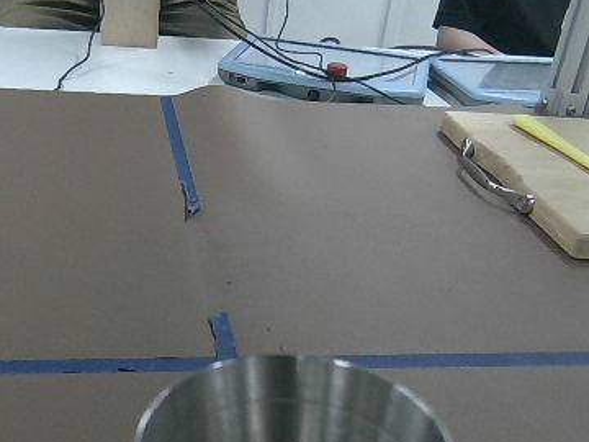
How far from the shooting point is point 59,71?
1085 millimetres

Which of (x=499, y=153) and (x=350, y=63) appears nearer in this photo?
(x=499, y=153)

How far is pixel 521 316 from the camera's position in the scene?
0.419 meters

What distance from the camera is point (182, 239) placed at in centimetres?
44.9

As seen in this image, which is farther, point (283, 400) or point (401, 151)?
point (401, 151)

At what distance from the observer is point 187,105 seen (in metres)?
0.673

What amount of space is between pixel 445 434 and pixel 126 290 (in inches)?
9.66

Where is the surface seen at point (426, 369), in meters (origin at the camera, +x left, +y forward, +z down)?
(-0.062, 0.363, 0.070)

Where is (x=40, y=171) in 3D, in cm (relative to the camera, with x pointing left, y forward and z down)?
(17.5, 51.4, -3.5)

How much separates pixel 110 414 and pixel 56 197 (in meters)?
0.216

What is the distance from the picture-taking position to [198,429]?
0.190 meters

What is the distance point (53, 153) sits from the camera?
0.543 meters

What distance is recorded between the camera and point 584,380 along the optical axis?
373 millimetres

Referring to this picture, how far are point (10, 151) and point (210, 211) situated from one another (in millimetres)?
164

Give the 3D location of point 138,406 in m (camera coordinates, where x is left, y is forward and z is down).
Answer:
(0.065, 0.309, 0.077)

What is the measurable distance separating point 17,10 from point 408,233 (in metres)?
1.094

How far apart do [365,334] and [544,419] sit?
0.295 feet

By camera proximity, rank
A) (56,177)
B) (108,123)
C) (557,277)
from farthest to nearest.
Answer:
(108,123) > (56,177) > (557,277)

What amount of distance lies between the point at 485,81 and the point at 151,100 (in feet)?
2.158

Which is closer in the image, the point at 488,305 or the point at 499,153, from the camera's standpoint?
the point at 488,305

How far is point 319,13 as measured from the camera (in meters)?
2.654

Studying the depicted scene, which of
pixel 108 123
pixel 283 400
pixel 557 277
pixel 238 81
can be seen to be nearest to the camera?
pixel 283 400

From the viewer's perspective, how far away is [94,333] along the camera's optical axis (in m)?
0.352
